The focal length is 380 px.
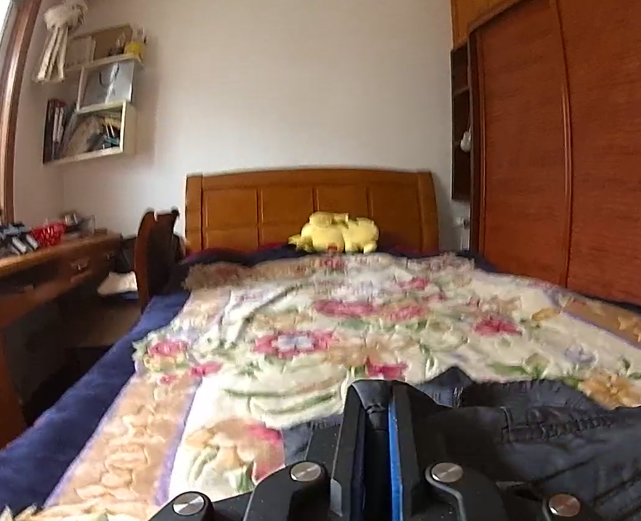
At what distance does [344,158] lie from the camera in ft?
7.16

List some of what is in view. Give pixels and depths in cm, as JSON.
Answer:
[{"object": "wooden headboard", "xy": [313, 205], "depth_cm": 211.2}, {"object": "floral blanket", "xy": [325, 335], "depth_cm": 95.4}, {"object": "wardrobe", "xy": [603, 150], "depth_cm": 105.1}, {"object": "yellow plush toy", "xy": [334, 233], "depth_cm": 193.0}]

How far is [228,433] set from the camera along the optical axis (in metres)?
0.52

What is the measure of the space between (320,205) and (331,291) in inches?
31.53

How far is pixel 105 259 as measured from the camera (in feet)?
5.82

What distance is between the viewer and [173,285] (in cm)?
150.1

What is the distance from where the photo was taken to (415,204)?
223.0cm

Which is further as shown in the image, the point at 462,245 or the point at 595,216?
the point at 462,245

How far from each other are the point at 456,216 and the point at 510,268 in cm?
69.2

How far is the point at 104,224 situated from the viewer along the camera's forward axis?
2.02 m

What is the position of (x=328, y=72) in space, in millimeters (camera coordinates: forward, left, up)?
(2084, -11, 1123)

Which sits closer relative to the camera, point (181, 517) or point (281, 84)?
point (181, 517)

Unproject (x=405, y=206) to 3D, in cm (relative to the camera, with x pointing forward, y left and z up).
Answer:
(221.8, -49.9, 32.8)

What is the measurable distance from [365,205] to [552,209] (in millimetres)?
1062

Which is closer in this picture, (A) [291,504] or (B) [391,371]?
(A) [291,504]

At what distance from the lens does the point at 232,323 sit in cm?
105.3

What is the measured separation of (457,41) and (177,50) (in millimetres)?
1733

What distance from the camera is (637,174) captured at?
90.8 cm
